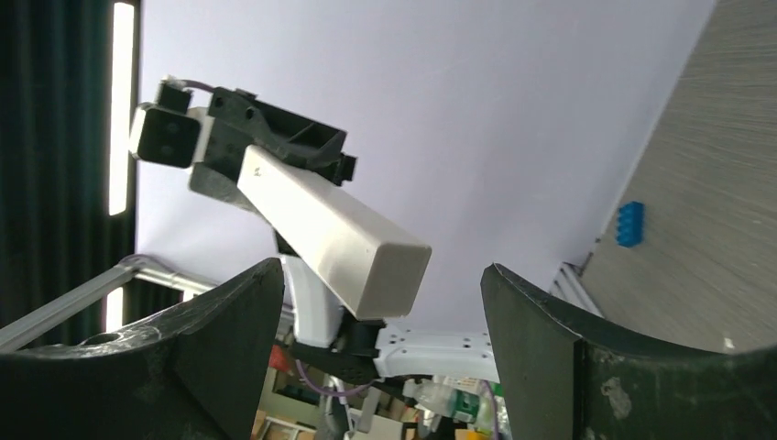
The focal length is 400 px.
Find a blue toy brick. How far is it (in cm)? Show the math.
Location: (629, 226)
Endpoints: (628, 247), (631, 202)
Apparent size = √((631 − 628)² + (247 − 202)²) = 45 px
Physical size ≈ 6.9 cm
Depth = focal length × physical size ÷ apparent size = 400 × 6.9 ÷ 45 = 61.3 cm
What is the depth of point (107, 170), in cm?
237.5
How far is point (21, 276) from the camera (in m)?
1.995
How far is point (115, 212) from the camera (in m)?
2.486
